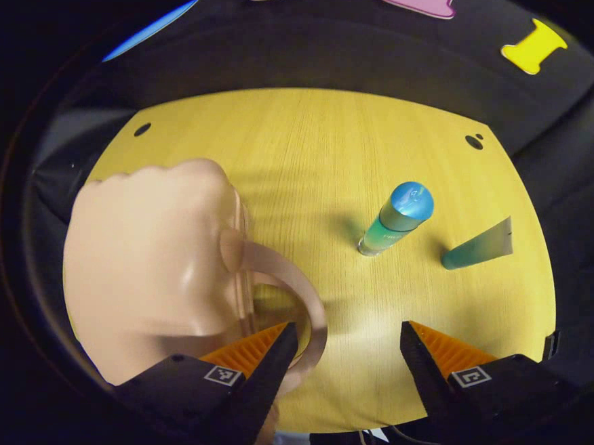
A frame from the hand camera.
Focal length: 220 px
> Estimate how far pixel (396, 363) lies from pixel (499, 157) in the physical scene. Give it in millimetres. Answer in a sentence.
The 3D distance between pixel (499, 157) and pixel (396, 363) comes to 542 mm.
> Tell which is farther away: pixel (499, 157) or pixel (396, 363). Answer in a sentence.
Between pixel (499, 157) and pixel (396, 363), the one lying at greater depth is pixel (499, 157).
> Report the depth value at pixel (396, 85). Give it in millimetres. Answer in a sentence.
The distance from the camera to pixel (396, 85) is 365 mm.
> What depth does the camera see pixel (254, 186) at? Give it in millimetres. Answer in a sentence.
The estimated depth of pixel (254, 186) from the camera is 304 mm.
> What's the camera depth reading for pixel (243, 147)? Give it in millimetres. Answer in a sentence.
Pixel (243, 147) lies at roughly 333 mm from the camera.
> Depth reading at pixel (239, 344)? Give it in millimetres. Answer in a sentence.
Along the camera's viewing axis, pixel (239, 344) is 106 mm out.
> Is pixel (224, 148) more distant from the camera than 170 mm? (Y/N)
Y.
